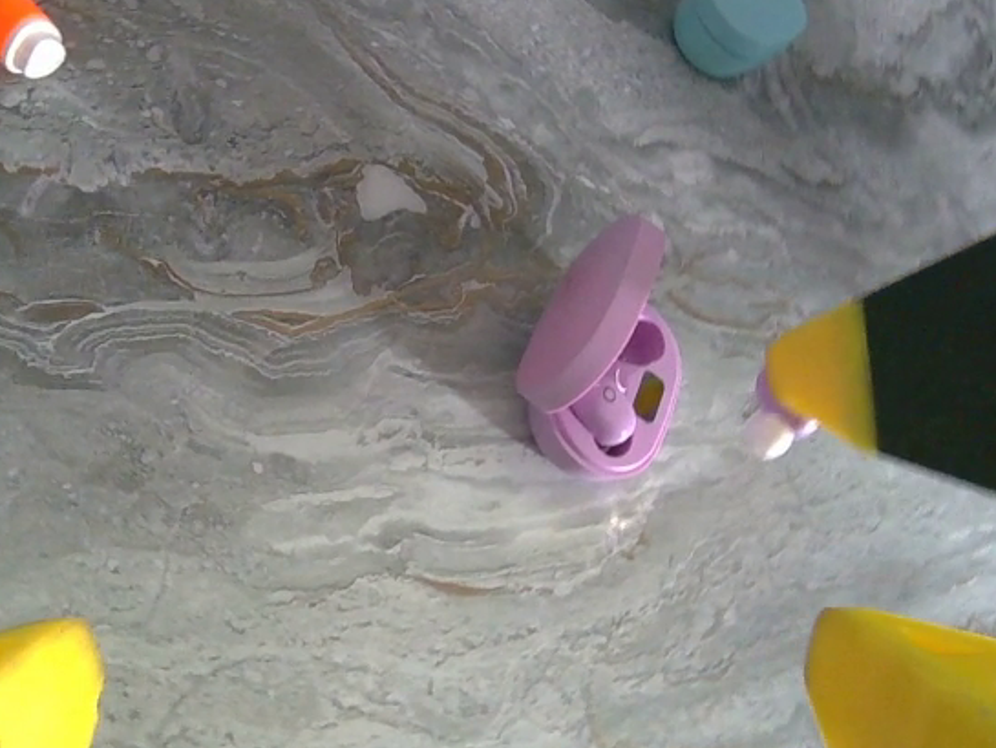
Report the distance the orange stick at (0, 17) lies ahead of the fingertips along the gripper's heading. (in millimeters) ~114 millimeters
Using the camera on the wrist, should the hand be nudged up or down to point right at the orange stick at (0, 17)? up
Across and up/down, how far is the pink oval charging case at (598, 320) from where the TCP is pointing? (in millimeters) 34 millimeters right, then 14 millimeters up
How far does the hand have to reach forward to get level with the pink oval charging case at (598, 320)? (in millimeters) ~87 millimeters
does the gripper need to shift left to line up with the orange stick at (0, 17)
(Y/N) Y
